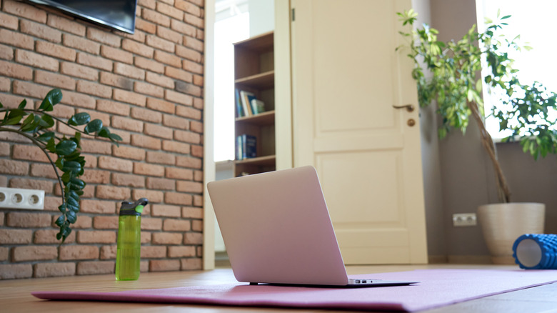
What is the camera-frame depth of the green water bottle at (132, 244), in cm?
200.2
